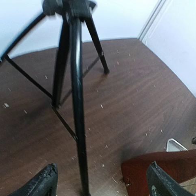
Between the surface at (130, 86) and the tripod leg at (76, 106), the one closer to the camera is the tripod leg at (76, 106).
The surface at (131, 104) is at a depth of 41.4 centimeters.
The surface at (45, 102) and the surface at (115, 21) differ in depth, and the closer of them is the surface at (45, 102).
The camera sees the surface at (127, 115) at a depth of 38.5 centimeters.
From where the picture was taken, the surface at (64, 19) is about 13.9 centimeters away.
